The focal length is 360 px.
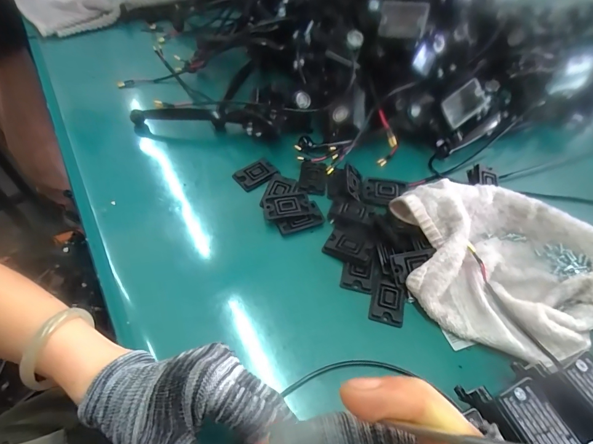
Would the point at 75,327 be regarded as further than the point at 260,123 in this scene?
No

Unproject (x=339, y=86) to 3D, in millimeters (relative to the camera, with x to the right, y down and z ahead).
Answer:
(50, -159, 438)

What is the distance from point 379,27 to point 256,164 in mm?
213

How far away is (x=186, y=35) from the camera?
0.63 meters

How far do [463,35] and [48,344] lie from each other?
53.2cm

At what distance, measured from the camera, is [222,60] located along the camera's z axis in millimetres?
590

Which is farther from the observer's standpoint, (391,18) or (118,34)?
(118,34)

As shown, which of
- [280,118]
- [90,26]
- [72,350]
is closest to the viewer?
[72,350]

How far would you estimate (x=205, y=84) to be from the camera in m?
0.57

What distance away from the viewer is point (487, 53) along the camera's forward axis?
0.47 metres

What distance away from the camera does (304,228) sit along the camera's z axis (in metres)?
0.39

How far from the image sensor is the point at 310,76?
449mm

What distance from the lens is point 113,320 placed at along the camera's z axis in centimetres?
31.8

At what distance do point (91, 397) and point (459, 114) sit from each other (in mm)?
466

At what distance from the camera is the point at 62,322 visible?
260 millimetres

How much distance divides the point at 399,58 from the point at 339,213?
0.22 metres

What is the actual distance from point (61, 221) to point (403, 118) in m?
1.29

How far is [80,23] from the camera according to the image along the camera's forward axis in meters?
0.64

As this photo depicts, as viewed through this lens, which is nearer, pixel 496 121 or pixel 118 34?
pixel 496 121

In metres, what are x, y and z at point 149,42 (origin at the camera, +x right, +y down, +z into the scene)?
(-0.256, -0.311, 0.646)

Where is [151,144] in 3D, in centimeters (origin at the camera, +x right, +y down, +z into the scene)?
(-19.9, -10.5, 50.1)

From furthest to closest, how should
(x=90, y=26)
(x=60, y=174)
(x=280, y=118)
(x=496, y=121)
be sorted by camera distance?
(x=60, y=174)
(x=90, y=26)
(x=496, y=121)
(x=280, y=118)
